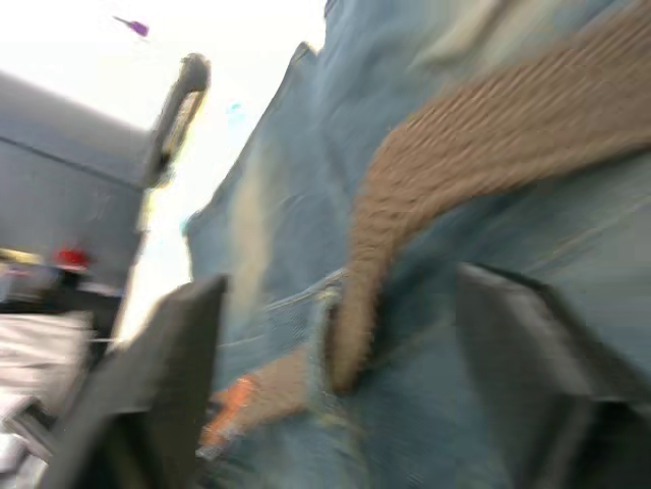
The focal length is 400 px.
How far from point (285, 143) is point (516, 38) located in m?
0.207

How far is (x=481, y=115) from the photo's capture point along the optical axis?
0.105 m

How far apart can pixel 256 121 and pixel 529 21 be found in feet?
1.068

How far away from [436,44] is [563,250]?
0.397ft

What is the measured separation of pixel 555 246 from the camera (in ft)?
0.343

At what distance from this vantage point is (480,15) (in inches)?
6.41

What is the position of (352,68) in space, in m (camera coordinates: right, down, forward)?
(0.018, -0.103, 0.238)

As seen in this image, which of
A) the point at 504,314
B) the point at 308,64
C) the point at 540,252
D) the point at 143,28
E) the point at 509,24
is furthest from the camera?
the point at 143,28

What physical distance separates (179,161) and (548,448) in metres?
0.583

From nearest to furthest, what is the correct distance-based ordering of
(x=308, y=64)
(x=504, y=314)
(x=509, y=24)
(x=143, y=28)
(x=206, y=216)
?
(x=504, y=314)
(x=509, y=24)
(x=308, y=64)
(x=206, y=216)
(x=143, y=28)

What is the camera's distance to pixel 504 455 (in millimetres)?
76

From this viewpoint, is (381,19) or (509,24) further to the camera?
(381,19)

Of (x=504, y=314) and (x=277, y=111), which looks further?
(x=277, y=111)

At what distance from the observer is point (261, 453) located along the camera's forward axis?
0.645 feet

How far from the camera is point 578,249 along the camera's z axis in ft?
0.330

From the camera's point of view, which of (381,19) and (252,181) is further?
(252,181)

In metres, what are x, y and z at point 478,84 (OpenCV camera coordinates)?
(0.042, -0.042, 0.105)

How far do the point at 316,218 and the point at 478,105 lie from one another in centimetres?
13.9

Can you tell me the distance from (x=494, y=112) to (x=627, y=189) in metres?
0.037

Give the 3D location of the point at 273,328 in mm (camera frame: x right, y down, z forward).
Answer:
(-30, 53, 240)

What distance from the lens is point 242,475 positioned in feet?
0.672

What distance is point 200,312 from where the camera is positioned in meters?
0.082

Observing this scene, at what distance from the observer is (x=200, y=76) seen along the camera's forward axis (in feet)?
1.814
